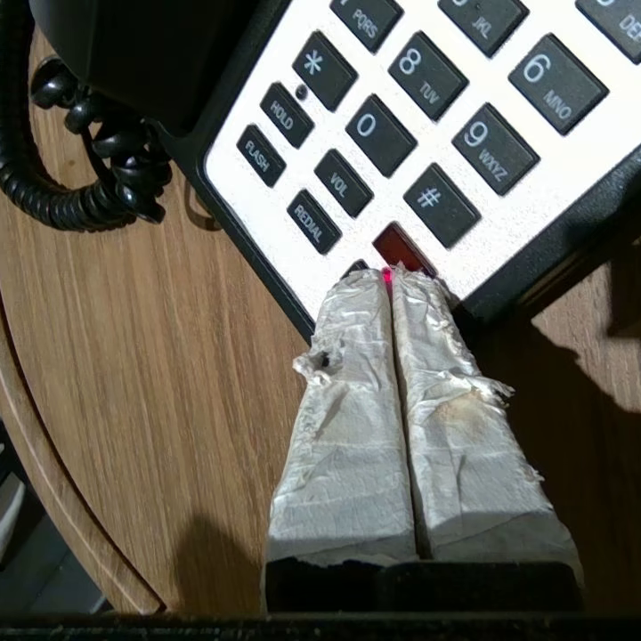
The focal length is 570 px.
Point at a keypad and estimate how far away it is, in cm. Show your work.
Pixel: (431, 81)
Edge pixels: (408, 93), (445, 58)
Size in pixels = √((445 − 408)² + (93 − 58)²) = 51 px
Real size ≈ 1.0 cm
Distance from the camera = focal length × real size ÷ size in pixels = 570 × 1.0 ÷ 51 = 11.2 cm
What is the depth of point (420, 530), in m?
0.07
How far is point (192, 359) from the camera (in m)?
0.21
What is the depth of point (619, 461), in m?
0.14
